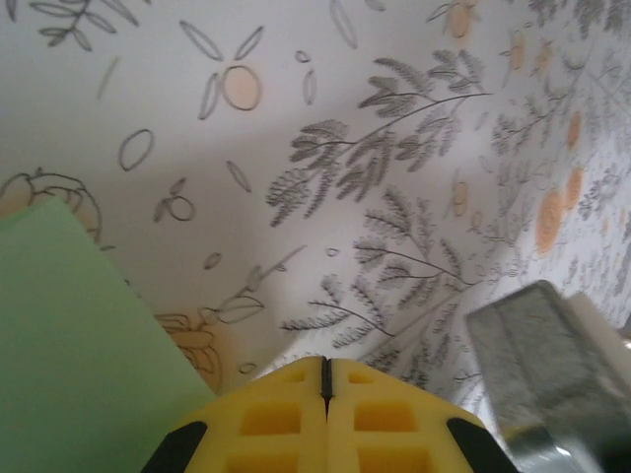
(1) Checking: how far is the spot at (x=353, y=285) from my camera right now? Report lengths in centimeters. Digits only.
Solution: 11.6
(2) distance from camera to the spot at (x=132, y=254)? Report lengths in centimeters. Digits only.
Solution: 7.3
(3) At what distance from the camera does the spot at (x=455, y=381) appear? Report lengths in centimeters. Digits only.
Solution: 17.6
(4) Compared with the spot at (x=424, y=312), is the spot at (x=297, y=81) closer to the camera?
Solution: yes
(5) Give me the range from the camera to the spot at (x=534, y=262). Report lengths in centimeters. Digits only.
Solution: 21.9
